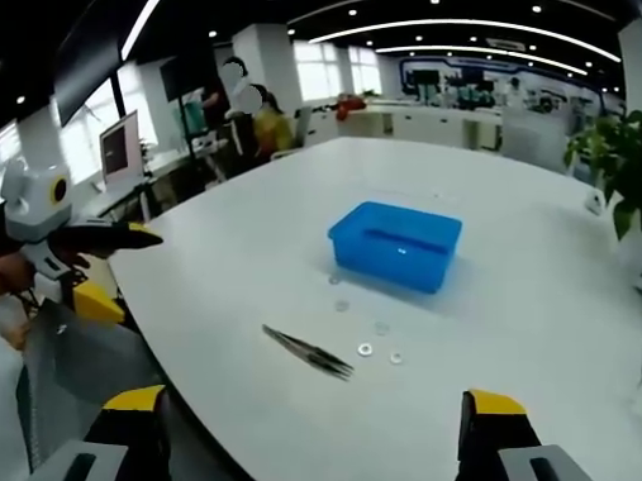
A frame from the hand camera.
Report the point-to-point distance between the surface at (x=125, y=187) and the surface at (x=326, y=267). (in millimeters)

In the real scene, the surface at (x=125, y=187) and the surface at (x=326, y=267) are separated by 748 millimetres, point to point.

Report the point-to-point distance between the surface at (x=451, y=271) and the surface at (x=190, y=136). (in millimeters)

In the real scene, the surface at (x=451, y=271) and the surface at (x=190, y=136) are separated by 1904 millimetres, point to point.

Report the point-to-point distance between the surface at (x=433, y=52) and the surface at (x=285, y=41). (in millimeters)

In the real scene, the surface at (x=433, y=52) and the surface at (x=285, y=41) are separated by 3475 millimetres, point to point.

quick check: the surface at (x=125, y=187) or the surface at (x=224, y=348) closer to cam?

Between the surface at (x=125, y=187) and the surface at (x=224, y=348), the one more in the foreground is the surface at (x=224, y=348).

